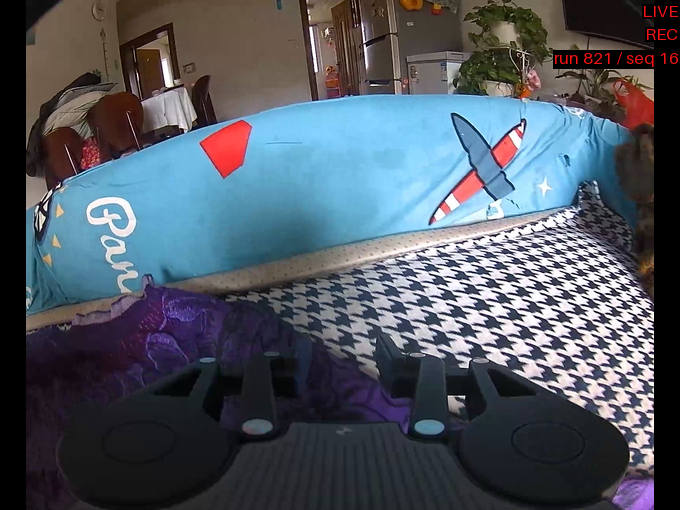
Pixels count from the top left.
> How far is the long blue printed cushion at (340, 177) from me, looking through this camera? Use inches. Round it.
12
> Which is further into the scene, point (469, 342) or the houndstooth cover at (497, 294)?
houndstooth cover at (497, 294)
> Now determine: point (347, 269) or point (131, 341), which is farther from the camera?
point (347, 269)
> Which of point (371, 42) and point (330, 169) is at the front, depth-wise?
point (330, 169)
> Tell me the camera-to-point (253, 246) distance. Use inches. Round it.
12
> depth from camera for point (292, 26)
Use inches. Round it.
107
